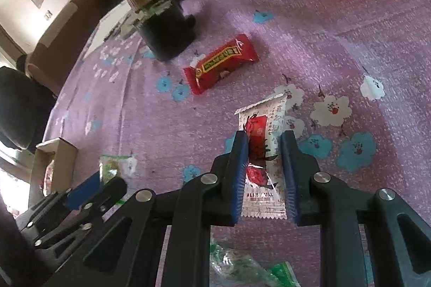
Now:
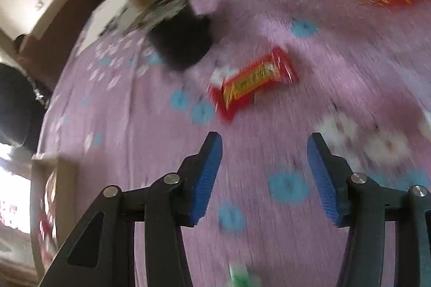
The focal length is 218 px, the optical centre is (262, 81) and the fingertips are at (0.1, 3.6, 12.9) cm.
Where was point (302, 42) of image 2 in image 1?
[261, 28]
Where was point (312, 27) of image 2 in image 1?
[271, 15]
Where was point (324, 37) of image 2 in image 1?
[279, 22]
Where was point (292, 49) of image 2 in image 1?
[254, 35]
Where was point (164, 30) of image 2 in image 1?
[153, 25]
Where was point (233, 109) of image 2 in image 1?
[203, 88]
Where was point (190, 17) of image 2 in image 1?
[178, 16]
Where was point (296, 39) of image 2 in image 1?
[257, 26]
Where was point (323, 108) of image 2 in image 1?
[276, 81]
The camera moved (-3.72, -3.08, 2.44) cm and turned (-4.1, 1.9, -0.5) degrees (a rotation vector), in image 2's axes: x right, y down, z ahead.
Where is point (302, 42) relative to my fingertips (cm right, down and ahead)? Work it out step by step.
Match in image 1: (261, 28)
Lens distortion: small
Corrected for the turn = (261, 28) rotated by (4.1, -1.9, 0.5) degrees = (254, 11)
Disparity in x = 254 − 302 = -48 px
Pixels from centre = 254 − 262 = -8 px
Depth = (focal length × move right − pixels from centre × move ahead) ÷ disparity = (218 × (-3.72) − (-8) × 2.44) ÷ (-48) = (-810.96 − (-19.52)) ÷ (-48) = -791.44 ÷ (-48) = 16.5 cm
Right of the camera = (x − centre x) × depth ÷ focal length = (302 − 262) × 16.5 ÷ 218 = 3.0 cm
Down from the camera = (y − centre y) × depth ÷ focal length = (42 − 81) × 16.5 ÷ 218 = -3.0 cm
From the fingertips = (right, down, depth) − fingertips = (3.0, -3.0, 16.5) − (0.1, 3.6, 12.9) = (2.9, -6.6, 3.6) cm
Between the fingers? no
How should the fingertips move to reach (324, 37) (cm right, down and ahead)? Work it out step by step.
Match in image 1: (279, 22)
Lens distortion: small
Corrected for the turn = (279, 22) rotated by (4.1, -1.9, 0.5) degrees = (273, 5)
Disparity in x = 273 − 324 = -51 px
Pixels from centre = 273 − 262 = 11 px
Depth = (focal length × move right − pixels from centre × move ahead) ÷ disparity = (218 × (-3.72) − 11 × 2.44) ÷ (-51) = (-810.96 − 26.84) ÷ (-51) = -837.8 ÷ (-51) = 16.4 cm
Right of the camera ≈ 4.9 cm
Down from the camera ≈ -3.5 cm
From the fingertips = (right, down, depth) − fingertips = (4.9, -3.5, 16.4) − (0.1, 3.6, 12.9) = (4.8, -7.1, 3.5) cm
Between the fingers? no
